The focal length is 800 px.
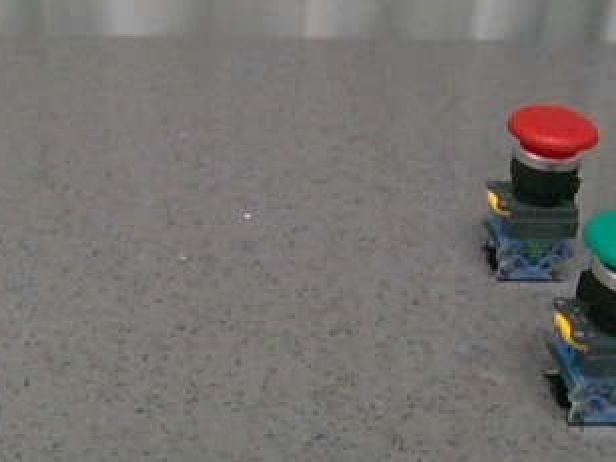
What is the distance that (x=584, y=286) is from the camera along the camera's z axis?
301 millimetres

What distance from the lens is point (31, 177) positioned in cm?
44.4

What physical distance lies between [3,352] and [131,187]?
0.14 m

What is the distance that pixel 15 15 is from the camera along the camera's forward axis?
641 millimetres

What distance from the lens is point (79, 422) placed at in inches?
11.46

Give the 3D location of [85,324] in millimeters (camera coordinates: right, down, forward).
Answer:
(-96, 40, 339)

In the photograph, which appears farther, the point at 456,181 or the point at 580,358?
the point at 456,181

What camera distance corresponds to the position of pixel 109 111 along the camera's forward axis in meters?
0.53

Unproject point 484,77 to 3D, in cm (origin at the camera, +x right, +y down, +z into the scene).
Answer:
(13.3, -11.7, 61.9)

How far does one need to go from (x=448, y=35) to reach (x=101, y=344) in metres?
0.47

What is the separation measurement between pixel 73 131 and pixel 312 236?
0.19m

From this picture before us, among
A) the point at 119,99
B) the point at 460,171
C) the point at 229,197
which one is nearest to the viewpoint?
the point at 229,197

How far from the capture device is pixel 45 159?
46.4 cm

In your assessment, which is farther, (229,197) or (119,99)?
(119,99)

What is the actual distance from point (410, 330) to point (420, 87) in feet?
0.94

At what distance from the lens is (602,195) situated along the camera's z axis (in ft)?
1.52

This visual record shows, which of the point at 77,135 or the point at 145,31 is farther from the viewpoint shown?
the point at 145,31

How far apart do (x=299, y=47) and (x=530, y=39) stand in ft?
0.66

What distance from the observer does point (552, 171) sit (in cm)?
35.8

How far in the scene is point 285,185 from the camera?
1.489 feet

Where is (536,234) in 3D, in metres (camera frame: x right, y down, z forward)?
(0.102, 0.001, 0.374)

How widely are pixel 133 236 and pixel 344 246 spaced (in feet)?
0.35

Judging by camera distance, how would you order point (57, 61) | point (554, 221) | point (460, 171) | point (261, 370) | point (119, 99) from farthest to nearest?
point (57, 61), point (119, 99), point (460, 171), point (554, 221), point (261, 370)
